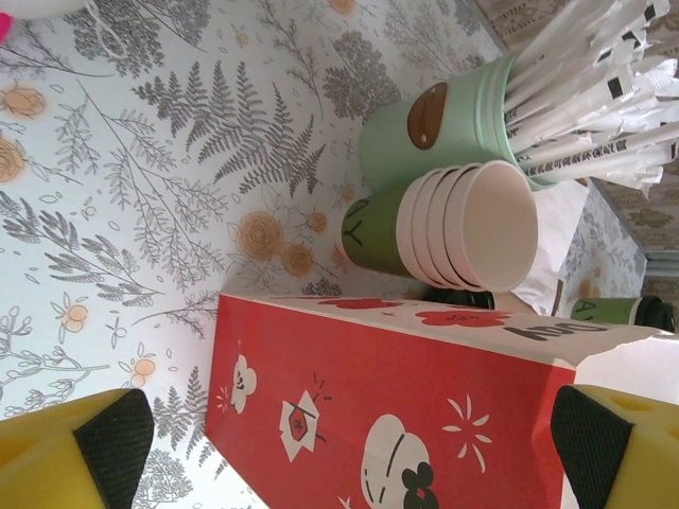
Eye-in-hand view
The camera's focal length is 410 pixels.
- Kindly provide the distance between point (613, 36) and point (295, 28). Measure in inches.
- 9.8 inches
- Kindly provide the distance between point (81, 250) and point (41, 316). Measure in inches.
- 1.8 inches
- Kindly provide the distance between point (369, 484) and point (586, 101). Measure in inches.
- 8.7 inches
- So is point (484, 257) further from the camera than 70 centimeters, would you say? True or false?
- False
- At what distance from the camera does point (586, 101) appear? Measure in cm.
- 22.2 centimeters
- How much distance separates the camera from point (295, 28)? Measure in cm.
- 36.0 centimeters
